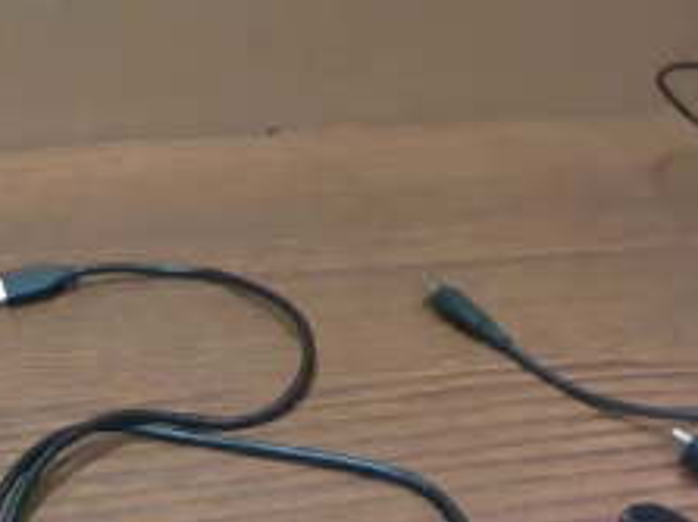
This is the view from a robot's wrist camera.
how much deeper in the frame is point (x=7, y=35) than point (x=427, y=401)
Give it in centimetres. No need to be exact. 16 cm.
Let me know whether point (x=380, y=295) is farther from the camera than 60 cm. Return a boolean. False
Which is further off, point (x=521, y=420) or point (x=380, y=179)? Point (x=380, y=179).
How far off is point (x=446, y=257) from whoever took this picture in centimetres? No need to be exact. 51 cm.
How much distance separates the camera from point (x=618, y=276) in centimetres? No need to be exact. 50 cm.
